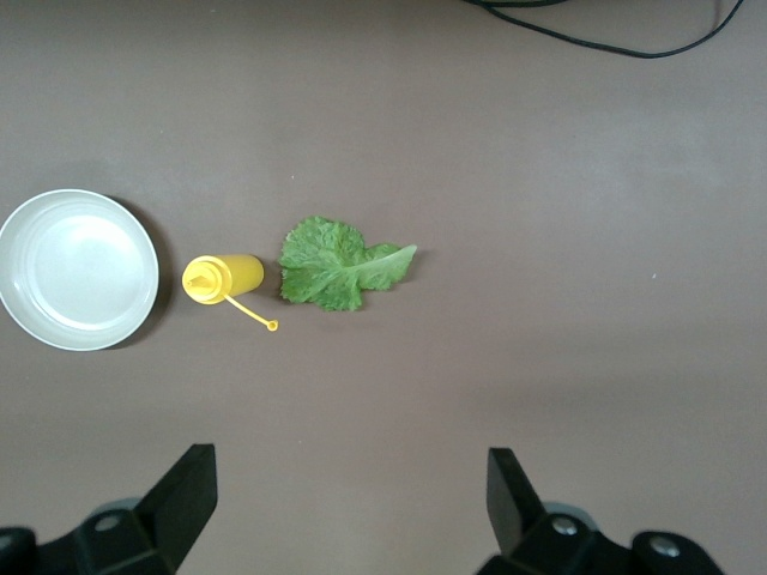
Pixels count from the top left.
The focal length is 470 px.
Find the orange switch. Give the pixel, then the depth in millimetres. I don't see the orange switch anywhere in the frame.
